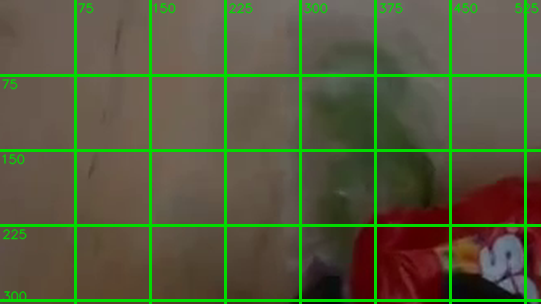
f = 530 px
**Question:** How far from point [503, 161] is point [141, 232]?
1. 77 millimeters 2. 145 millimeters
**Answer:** 1. 77 millimeters

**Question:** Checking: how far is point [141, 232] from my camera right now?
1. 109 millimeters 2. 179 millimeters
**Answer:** 1. 109 millimeters

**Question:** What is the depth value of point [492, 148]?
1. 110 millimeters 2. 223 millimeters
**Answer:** 1. 110 millimeters

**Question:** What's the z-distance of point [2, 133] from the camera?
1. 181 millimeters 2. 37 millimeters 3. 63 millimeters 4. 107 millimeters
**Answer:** 4. 107 millimeters

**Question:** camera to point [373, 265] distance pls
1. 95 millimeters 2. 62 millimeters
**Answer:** 1. 95 millimeters

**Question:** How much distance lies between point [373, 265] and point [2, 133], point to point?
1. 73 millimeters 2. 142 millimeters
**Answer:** 1. 73 millimeters

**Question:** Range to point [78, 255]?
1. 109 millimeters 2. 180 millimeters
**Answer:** 1. 109 millimeters

